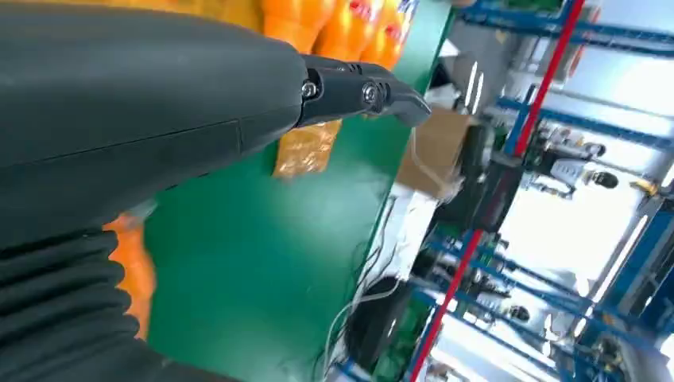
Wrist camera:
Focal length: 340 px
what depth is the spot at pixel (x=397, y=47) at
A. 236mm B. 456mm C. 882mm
B. 456mm
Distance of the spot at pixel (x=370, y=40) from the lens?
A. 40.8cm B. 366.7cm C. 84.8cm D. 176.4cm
A. 40.8cm
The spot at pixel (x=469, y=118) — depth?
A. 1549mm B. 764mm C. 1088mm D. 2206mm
B. 764mm
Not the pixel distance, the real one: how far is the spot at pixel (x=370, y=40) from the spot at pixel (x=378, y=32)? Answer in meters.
0.017m.
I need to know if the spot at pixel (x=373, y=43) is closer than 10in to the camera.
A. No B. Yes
A. No
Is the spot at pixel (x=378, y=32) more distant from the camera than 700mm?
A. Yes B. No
B. No
